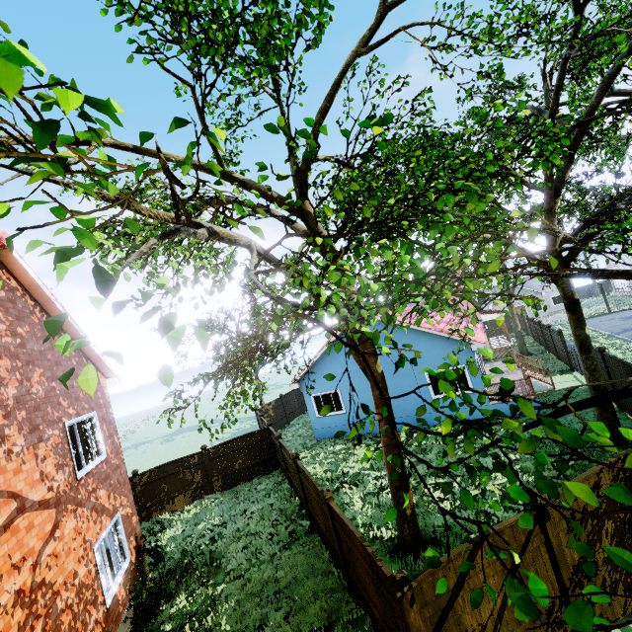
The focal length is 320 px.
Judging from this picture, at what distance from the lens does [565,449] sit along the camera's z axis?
11.0 meters

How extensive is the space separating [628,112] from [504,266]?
18.5 meters

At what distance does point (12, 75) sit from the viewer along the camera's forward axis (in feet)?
2.19

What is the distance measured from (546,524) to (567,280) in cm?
882

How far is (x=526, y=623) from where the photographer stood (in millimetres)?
4984

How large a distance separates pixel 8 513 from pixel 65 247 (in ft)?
21.4

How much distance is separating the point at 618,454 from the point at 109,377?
14.1m

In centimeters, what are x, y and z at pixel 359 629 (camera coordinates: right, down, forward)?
(93, 664, 669)

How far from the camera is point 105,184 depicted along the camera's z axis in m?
2.10

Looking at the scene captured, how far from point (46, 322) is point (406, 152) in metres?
8.95

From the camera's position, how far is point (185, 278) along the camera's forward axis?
5191 millimetres

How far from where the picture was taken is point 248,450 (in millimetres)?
16344

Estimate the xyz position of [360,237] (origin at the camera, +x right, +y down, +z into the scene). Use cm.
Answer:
(37, -65, 262)

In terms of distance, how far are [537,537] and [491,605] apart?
132 cm

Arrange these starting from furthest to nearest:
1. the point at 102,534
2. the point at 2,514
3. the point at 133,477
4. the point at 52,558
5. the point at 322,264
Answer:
the point at 133,477
the point at 102,534
the point at 52,558
the point at 2,514
the point at 322,264

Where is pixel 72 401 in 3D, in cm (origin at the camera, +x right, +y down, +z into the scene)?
(-637, 224, 827)

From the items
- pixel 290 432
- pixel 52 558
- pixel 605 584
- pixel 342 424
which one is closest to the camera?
pixel 605 584

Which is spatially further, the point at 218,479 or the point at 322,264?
the point at 218,479

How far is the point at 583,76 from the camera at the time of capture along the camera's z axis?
10906 millimetres

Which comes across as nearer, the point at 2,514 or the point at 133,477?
the point at 2,514

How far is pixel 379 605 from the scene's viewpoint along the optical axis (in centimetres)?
573

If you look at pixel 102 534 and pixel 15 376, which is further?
pixel 102 534

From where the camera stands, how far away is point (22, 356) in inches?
261
